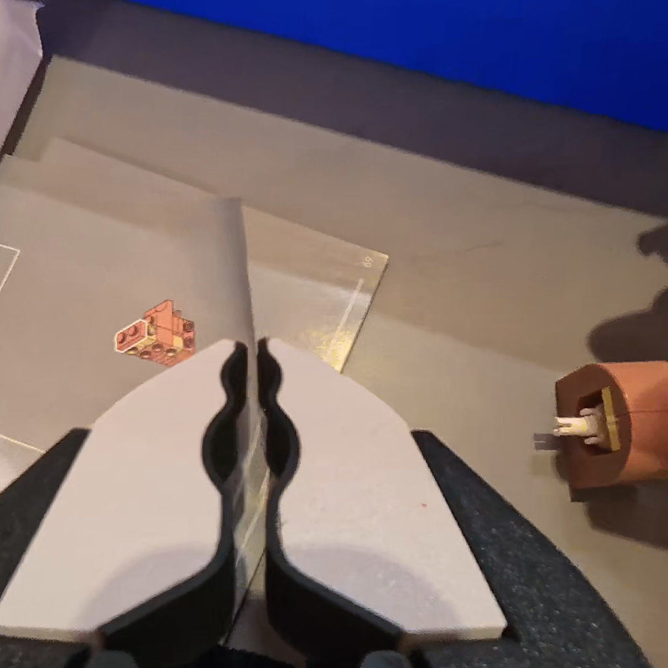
<question>What's the camera-distance offset of the spot at pixel (326, 492) beyond the spot at pixel (107, 616), in cm? A rough figure will do. Write numbers in words.</question>
<answer>Two centimetres.</answer>
<question>Tell me the distance from the viewpoint to the spot at pixel (623, 272). In cm, please. A rough figure will do. Write numbers in words.</question>
<answer>Eighteen centimetres.</answer>
<question>Which lies at a shorter distance from the camera: the spot at pixel (575, 88) or the spot at pixel (336, 416)?</question>
<answer>The spot at pixel (336, 416).</answer>
